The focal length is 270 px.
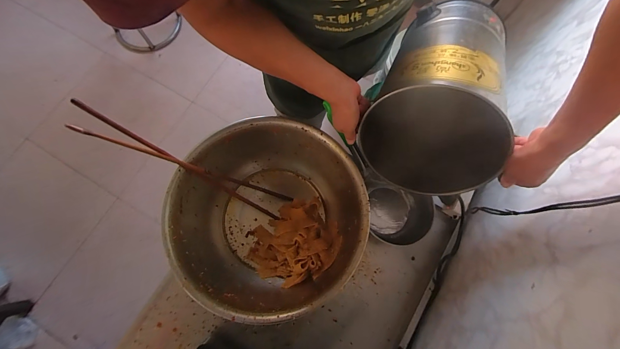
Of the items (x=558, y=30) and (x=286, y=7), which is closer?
(x=286, y=7)

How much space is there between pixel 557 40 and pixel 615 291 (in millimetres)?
732

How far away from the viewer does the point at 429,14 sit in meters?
0.605

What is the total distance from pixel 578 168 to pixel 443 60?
0.923 ft

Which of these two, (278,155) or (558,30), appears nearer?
(278,155)

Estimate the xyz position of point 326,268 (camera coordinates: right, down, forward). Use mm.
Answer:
(36, 207, 595)

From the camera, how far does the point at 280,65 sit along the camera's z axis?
416 millimetres

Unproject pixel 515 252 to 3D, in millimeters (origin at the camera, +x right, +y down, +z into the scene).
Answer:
(361, 136, 470)

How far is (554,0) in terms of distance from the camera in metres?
1.072

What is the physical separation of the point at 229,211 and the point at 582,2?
3.517 feet

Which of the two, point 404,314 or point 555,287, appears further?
point 404,314

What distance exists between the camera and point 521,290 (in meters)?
0.415

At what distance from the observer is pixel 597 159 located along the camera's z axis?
41.4 centimetres

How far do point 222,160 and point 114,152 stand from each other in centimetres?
111.9

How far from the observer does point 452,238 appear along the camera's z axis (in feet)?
2.106

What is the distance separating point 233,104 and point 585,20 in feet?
4.340

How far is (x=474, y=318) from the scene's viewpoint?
47.9 centimetres

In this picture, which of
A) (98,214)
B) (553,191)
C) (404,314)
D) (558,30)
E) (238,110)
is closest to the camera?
(553,191)

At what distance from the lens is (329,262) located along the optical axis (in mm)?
600

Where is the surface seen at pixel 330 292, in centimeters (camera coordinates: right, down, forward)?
(3.7, 21.5, 49.1)

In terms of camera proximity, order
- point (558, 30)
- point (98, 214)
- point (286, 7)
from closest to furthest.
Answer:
1. point (286, 7)
2. point (558, 30)
3. point (98, 214)

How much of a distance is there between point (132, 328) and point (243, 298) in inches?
11.88

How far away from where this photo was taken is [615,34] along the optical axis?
10.52 inches
